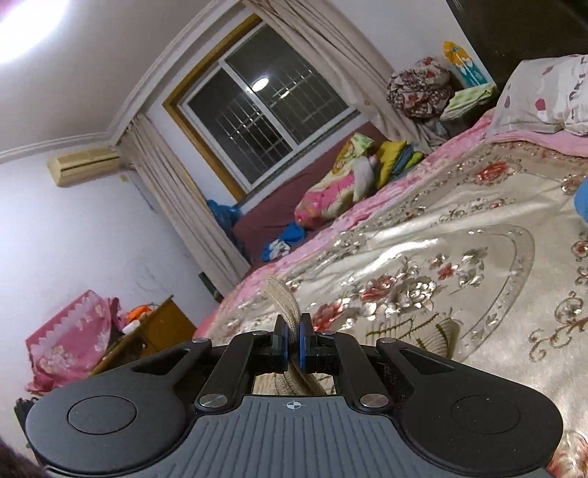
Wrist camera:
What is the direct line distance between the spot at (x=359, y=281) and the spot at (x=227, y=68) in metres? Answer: That's roughly 2.58 meters.
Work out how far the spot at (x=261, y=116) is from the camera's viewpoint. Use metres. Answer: The spot at (x=261, y=116) sits about 2.36 meters away.
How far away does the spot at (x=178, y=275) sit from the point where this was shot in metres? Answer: The camera is 2.42 meters from the spot at (x=178, y=275).
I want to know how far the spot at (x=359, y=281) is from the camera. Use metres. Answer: 0.59 meters, roughly.
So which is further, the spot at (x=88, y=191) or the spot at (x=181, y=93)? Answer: The spot at (x=181, y=93) is the farther one.
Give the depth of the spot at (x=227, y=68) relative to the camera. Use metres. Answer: 2.17 meters or so.
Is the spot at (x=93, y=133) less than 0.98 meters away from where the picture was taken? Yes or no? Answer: no
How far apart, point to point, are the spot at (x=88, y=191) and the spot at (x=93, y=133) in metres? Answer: Around 0.80 meters, point to point.
